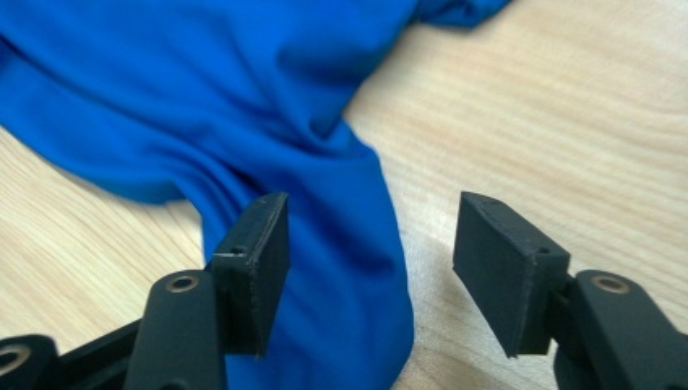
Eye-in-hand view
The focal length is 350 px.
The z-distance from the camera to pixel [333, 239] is 11.6 cm.
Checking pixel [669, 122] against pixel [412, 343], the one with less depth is pixel [412, 343].
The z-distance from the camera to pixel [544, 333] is 7.2 cm.
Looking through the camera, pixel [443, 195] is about 13.5 cm away.
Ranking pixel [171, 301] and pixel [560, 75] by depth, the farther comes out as pixel [560, 75].
